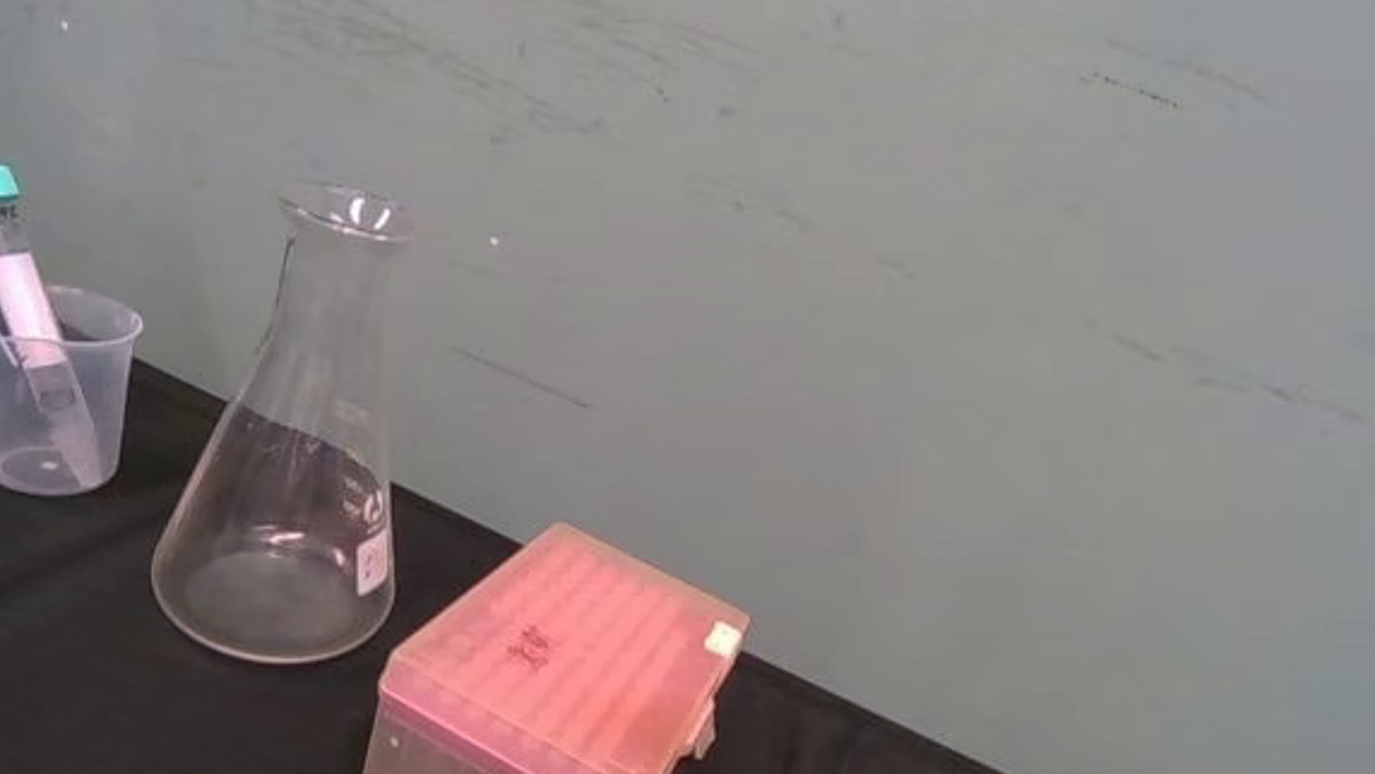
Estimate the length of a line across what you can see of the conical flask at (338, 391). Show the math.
True size ≈ 15.5 cm
Endpoints: (245, 656), (403, 210)
Apparent size = √((403 − 245)² + (656 − 210)²) = 473 px
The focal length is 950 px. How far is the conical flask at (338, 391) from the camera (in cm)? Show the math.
Depth = focal length × true size ÷ apparent size = 950 × 15.5 ÷ 473 = 31.1 cm
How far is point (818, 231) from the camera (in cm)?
59.2
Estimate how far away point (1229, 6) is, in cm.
48.7
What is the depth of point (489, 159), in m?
0.65
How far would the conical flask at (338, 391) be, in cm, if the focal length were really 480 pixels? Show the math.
Depth = focal length × true size ÷ apparent size = 480 × 15.5 ÷ 473 = 15.7 cm
